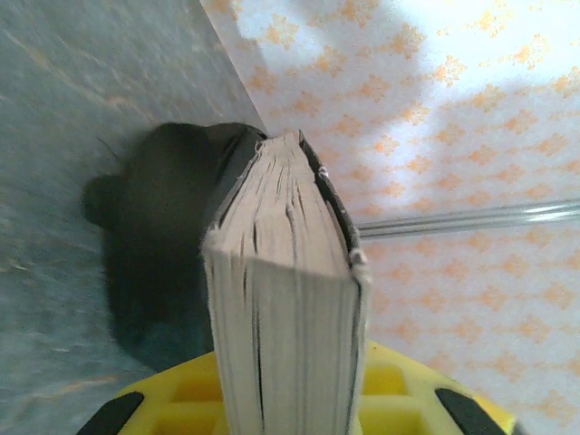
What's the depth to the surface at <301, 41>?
22.6 in from the camera.
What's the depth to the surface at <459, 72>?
23.1 in from the camera.
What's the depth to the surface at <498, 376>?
27.1 in from the camera.
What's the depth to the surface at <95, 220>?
12.3 in from the camera.
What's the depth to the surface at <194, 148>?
12.5 in from the camera.
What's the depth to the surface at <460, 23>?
20.7 in from the camera.
